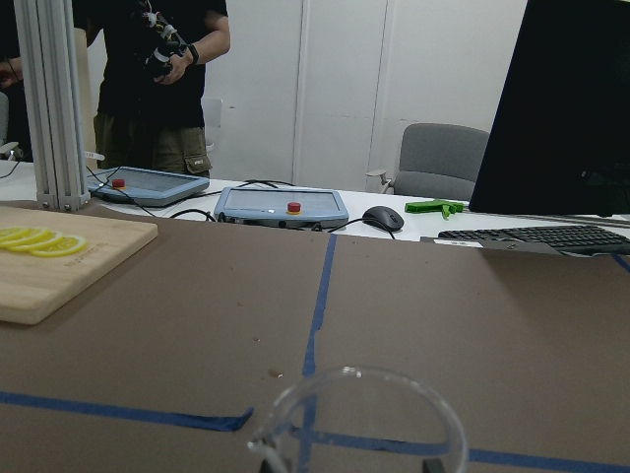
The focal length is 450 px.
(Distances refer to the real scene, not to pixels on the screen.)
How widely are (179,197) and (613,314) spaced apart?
0.92m

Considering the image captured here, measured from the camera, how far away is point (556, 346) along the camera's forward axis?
1.382 feet

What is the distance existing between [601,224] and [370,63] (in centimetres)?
154.9

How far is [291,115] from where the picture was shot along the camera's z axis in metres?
2.48

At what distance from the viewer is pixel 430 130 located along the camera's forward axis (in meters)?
2.21

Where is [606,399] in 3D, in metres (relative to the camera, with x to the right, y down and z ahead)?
(0.226, 0.128, 0.352)

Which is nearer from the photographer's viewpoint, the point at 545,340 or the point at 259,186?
the point at 545,340

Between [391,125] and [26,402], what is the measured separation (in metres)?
2.35

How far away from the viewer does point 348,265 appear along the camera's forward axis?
0.56 m

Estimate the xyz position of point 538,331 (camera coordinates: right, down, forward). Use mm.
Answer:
(218, 94, 444)

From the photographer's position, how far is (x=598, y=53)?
63.1cm

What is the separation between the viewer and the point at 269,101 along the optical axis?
2.47 meters

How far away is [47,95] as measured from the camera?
60.9 cm

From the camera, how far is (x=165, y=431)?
0.953ft

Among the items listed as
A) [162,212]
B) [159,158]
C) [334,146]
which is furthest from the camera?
[334,146]

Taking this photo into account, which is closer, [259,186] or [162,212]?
[162,212]

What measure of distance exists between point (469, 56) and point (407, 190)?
77.2 cm

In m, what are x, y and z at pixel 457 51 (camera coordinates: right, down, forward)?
(0.719, -0.934, 2.321)

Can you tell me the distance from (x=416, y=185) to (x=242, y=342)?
6.383 feet

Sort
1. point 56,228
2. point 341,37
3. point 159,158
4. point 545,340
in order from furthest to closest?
point 341,37 → point 159,158 → point 56,228 → point 545,340

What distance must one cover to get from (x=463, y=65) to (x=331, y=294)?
220.4 cm

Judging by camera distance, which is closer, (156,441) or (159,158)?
(156,441)

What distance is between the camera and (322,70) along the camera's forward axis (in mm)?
2397
